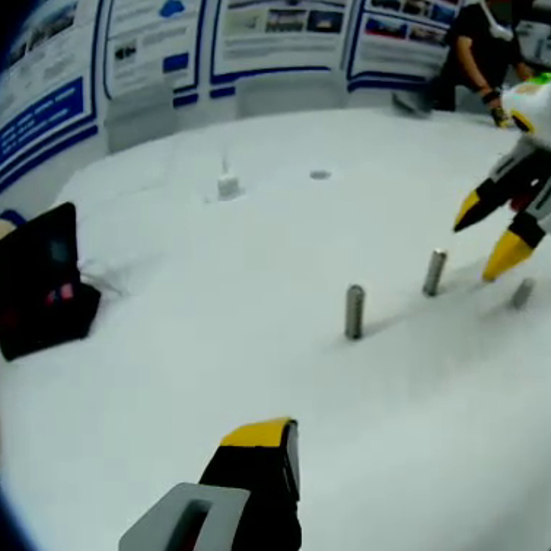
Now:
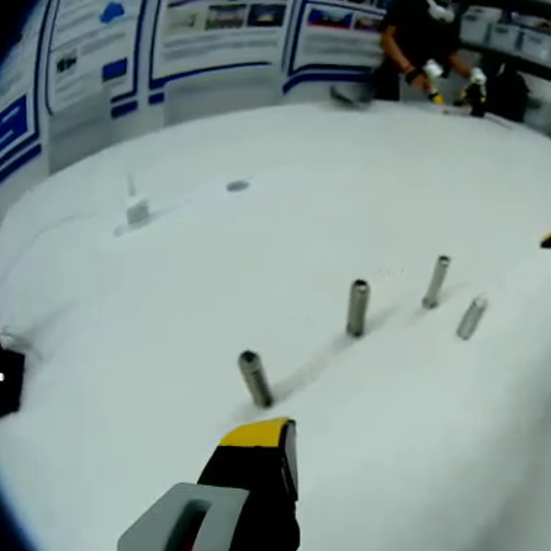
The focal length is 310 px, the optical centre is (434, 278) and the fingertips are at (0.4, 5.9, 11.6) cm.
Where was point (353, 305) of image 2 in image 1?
[431, 271]
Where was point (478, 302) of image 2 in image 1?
[527, 282]
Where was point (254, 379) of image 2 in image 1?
[354, 309]
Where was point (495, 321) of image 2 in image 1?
[540, 298]
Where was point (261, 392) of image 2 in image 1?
[355, 324]
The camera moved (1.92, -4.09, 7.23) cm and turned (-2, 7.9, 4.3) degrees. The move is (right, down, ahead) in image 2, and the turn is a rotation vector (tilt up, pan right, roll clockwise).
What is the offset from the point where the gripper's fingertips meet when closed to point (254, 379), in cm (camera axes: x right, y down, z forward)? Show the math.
Match in image 1: (354, 309)
Lens distortion: too large to triangulate
Depth ≈ 16.4 cm
Right of the camera ≈ -11.4 cm
Down from the camera ≈ 6.4 cm
Offset = (right, down, depth) - fingertips = (-11.4, 6.4, 16.4) - (0.4, 5.9, 11.6) = (-11.8, 0.5, 4.8) cm
Would the fingertips close on that exact spot? no
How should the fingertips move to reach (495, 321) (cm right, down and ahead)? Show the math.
Match in image 1: (540, 298)
Lens distortion: small
Corrected for the turn = (540, 298) rotated by (2, -7.9, -4.3) degrees = (495, 280)
Parallax in y = 280 - 321 = -41 px
Pixels from centre = 280 - 278 = 2 px
Depth = (focal length · move down - pixels from centre · move ahead) / parallax = (310 · (-4.09) - 2 · 7.23) / (-41) = (-1267.9 - 14.46) / (-41) = -1282.36 / (-41) = 31.3 cm
Right of the camera ≈ 6.3 cm
Down from the camera ≈ 4.4 cm
Offset = (right, down, depth) - fingertips = (6.3, 4.4, 31.3) - (0.4, 5.9, 11.6) = (5.9, -1.5, 19.7) cm
Would the fingertips close on that exact spot? no
